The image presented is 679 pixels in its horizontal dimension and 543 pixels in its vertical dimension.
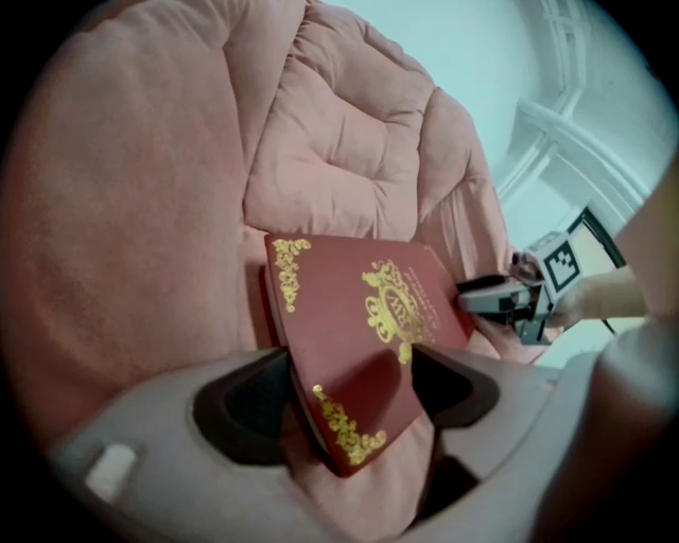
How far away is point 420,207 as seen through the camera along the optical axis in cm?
35.5

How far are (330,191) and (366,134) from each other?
155 mm

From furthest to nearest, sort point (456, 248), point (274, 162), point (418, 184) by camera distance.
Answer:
1. point (418, 184)
2. point (456, 248)
3. point (274, 162)

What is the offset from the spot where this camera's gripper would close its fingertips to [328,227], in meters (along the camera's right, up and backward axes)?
(-0.035, 0.123, -0.149)

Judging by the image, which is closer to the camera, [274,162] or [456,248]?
[274,162]

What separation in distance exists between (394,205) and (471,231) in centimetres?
17.1

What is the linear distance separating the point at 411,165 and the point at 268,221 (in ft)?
1.080

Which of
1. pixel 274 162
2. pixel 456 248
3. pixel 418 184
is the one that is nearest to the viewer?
pixel 274 162

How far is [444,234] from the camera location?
0.310 meters

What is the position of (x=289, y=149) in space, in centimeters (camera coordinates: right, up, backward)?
(-7.9, 17.2, -18.9)

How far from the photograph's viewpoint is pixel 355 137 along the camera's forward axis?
0.250m

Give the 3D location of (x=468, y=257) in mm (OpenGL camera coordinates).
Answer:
(246, 25, -273)

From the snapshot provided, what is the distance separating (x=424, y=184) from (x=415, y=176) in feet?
0.100

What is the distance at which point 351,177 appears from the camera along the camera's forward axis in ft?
0.927

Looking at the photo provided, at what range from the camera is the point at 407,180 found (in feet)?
1.064

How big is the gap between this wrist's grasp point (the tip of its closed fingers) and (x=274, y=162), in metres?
0.232

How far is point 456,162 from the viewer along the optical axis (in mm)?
292

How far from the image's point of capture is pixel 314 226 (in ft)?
0.798

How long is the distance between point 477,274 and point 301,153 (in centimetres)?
37.7

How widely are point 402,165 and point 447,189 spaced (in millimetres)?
122

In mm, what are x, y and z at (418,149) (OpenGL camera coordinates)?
(184, 303, -324)

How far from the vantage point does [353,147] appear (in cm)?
25.7

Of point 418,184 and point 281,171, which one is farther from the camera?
point 418,184

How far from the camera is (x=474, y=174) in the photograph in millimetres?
283

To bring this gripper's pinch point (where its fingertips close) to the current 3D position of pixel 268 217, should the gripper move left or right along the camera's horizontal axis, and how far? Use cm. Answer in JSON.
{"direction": "left", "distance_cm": 10.9}

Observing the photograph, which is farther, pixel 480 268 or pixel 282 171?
pixel 480 268
